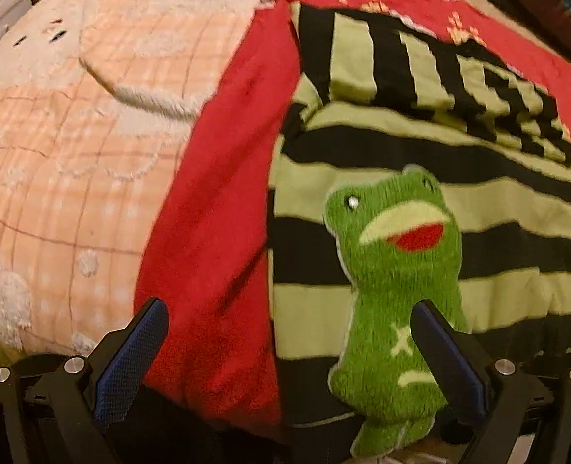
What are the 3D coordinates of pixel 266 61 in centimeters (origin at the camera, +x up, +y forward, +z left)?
(17.2, 26.9, 1.9)

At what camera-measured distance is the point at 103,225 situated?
0.640 feet

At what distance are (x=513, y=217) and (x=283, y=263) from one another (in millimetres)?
197

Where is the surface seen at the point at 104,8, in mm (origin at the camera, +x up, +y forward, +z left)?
(368, 329, 306)

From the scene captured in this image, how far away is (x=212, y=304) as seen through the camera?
0.170 meters

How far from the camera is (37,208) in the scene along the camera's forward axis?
19.4 cm

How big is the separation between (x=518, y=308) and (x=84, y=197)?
1.167 feet

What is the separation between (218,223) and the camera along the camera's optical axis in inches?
7.40

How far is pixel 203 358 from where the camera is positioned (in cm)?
16.9

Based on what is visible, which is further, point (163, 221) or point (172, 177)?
point (172, 177)

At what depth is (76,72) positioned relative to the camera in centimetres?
26.5

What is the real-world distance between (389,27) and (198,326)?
16.10 inches

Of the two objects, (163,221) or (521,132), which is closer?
(163,221)

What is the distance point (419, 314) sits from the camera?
10.2 cm

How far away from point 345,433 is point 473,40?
529mm

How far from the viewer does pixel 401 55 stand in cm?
26.7

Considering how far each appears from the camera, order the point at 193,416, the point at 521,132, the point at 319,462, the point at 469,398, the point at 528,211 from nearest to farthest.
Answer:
the point at 469,398 → the point at 319,462 → the point at 193,416 → the point at 528,211 → the point at 521,132

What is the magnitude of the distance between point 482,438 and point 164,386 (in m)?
0.178

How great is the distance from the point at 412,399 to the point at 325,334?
71 mm

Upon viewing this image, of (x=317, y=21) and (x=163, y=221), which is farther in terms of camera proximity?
(x=317, y=21)

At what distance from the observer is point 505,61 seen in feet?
1.186

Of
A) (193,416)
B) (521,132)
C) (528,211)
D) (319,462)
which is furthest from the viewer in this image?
(521,132)

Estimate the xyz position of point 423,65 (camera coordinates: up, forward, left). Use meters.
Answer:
(0.184, 0.273, -0.154)
